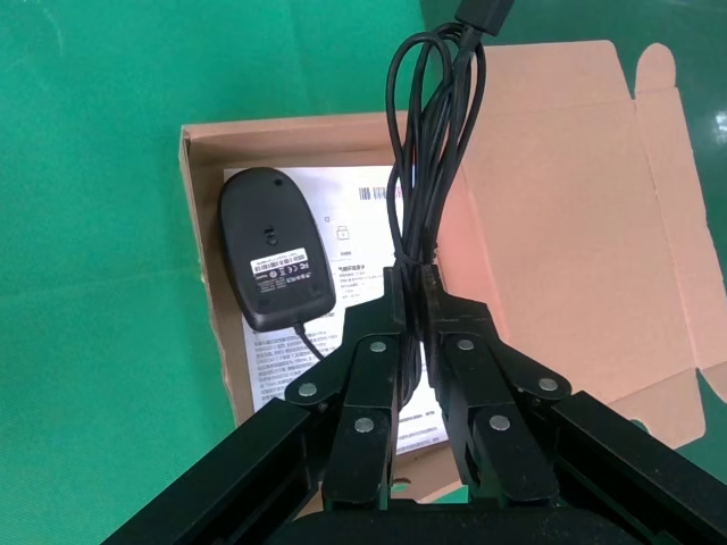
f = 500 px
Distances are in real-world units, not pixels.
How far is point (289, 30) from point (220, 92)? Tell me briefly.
The distance separating point (289, 30) and point (220, 92) is roughly 77 millimeters.

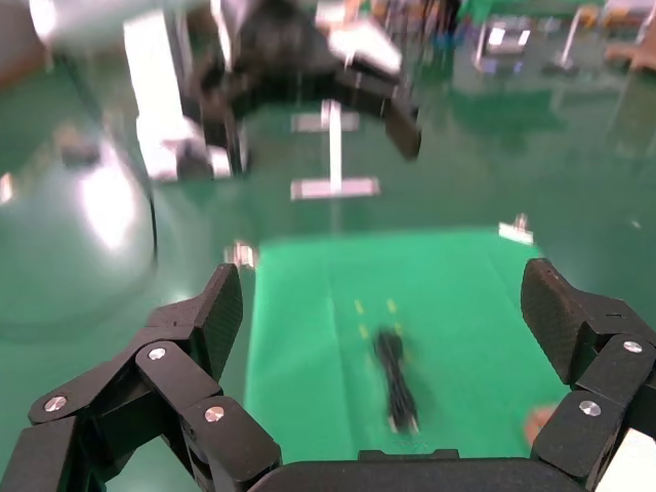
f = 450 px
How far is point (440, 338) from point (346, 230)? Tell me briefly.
The distance separating point (440, 338) and point (346, 230) is roughly 328 millimeters.

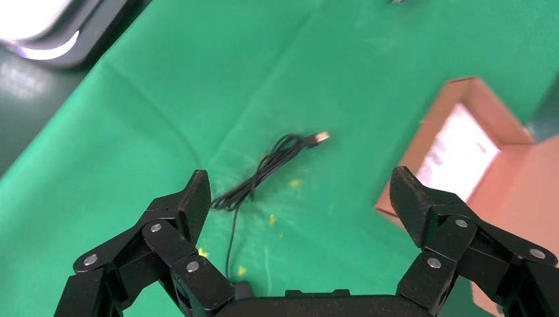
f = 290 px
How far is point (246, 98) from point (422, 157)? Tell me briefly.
The distance separating point (246, 98) and point (422, 157) is roughly 278 millimeters.

